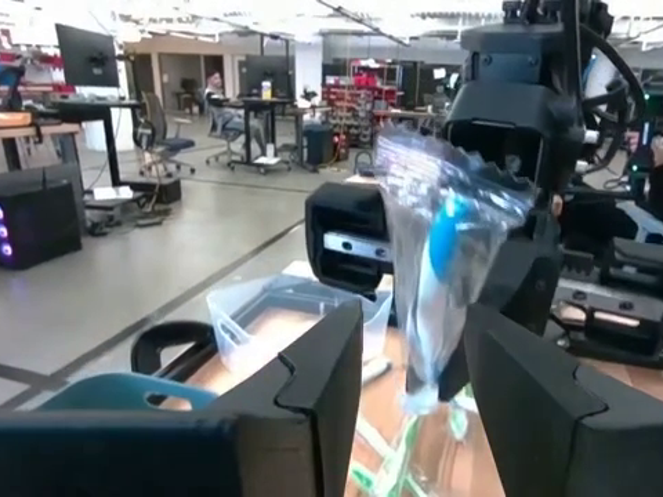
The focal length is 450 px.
Give me the depth of the spot at pixel (297, 245).
A) 1.18 m B) 1.70 m C) 3.56 m D) 2.46 m
Answer:
C
Given 2.5 m, is the spot at pixel (89, 231) nearer the camera than that?
A) No B) Yes
Answer:
A
i need the depth for the spot at pixel (181, 348)
A) 0.55 m B) 0.92 m C) 1.54 m
Answer:
A
How far back from the lens is the spot at pixel (102, 196)?
A) 8.33 m B) 16.49 m C) 4.21 m
Answer:
C
